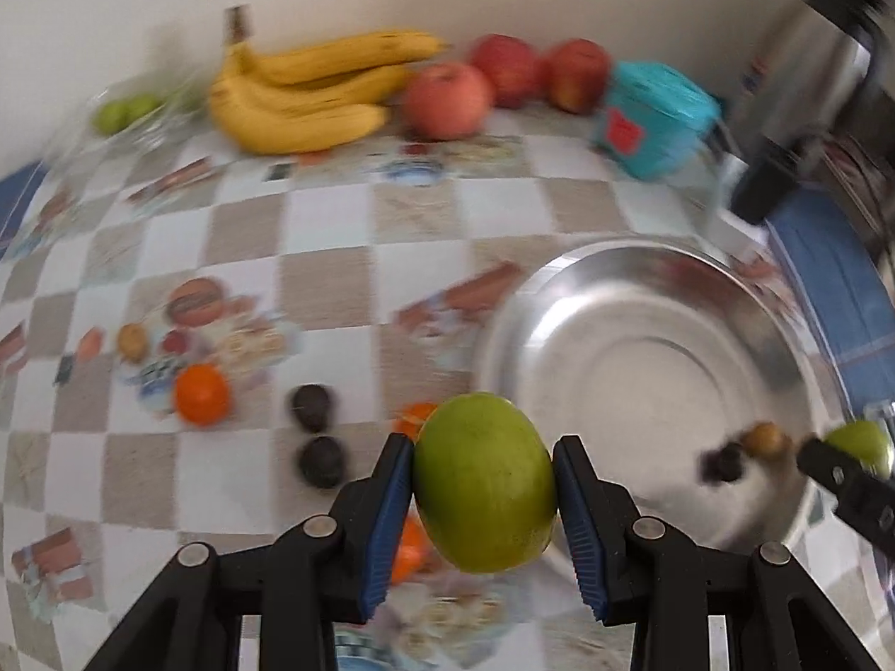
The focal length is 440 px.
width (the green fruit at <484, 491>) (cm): 3.5
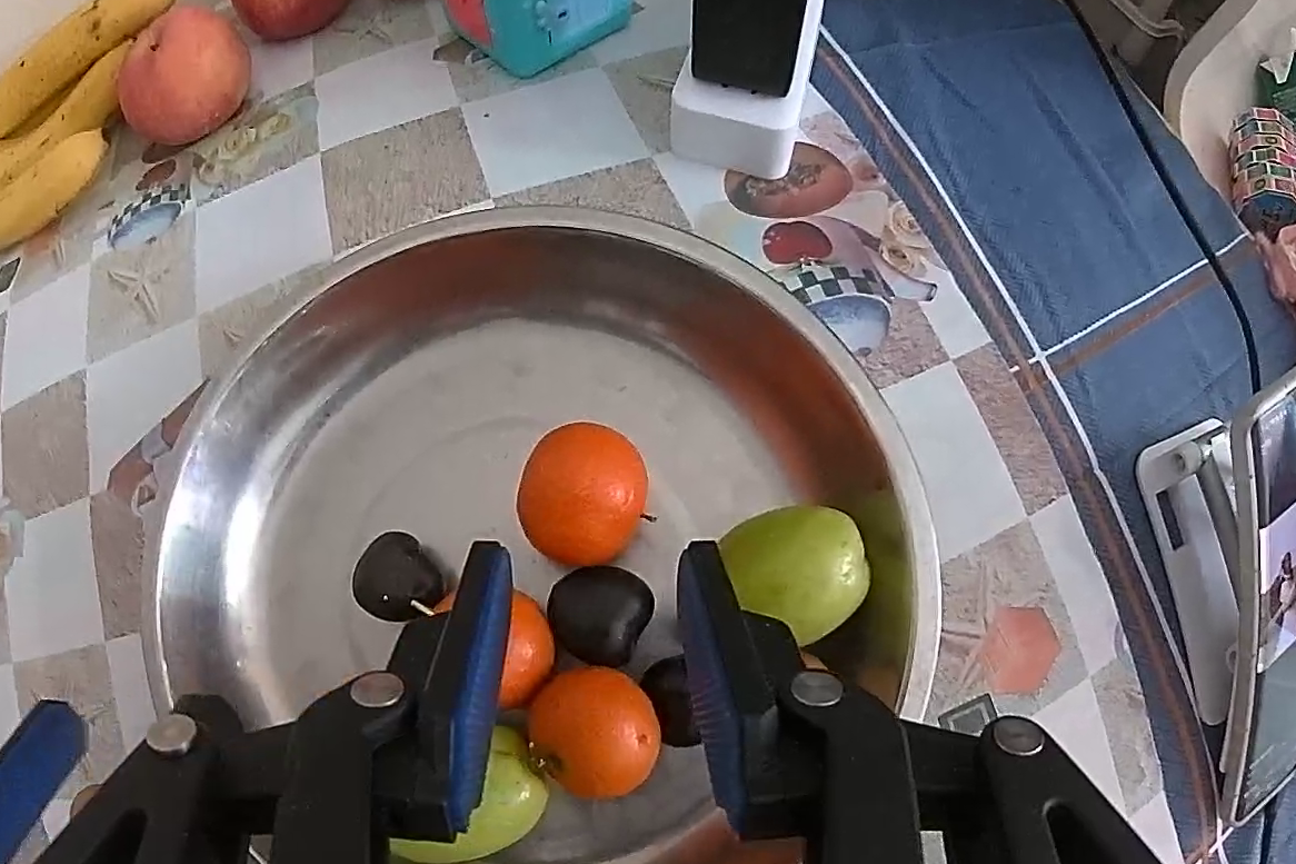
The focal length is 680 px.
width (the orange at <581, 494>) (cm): 3.4
